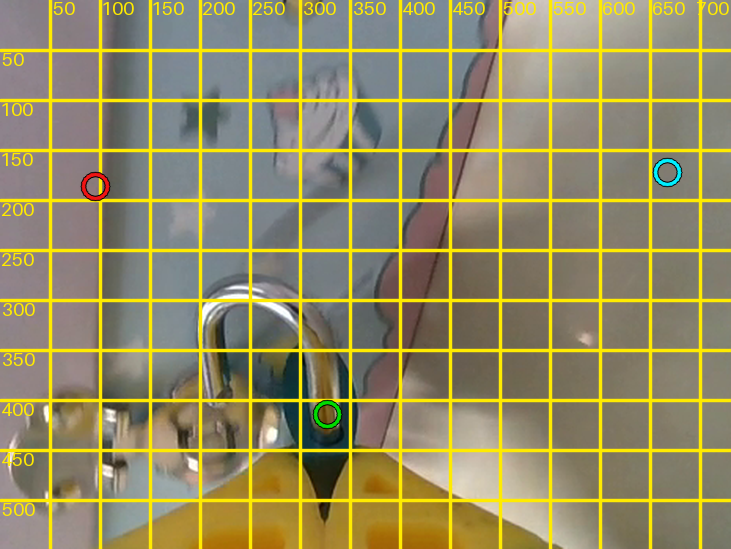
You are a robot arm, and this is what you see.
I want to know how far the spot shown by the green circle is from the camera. Around 9.4 cm.
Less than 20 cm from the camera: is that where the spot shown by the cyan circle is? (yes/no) yes
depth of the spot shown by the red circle Estimated at 7.8 cm.
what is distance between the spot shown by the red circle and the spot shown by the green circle I get 4.7 cm.
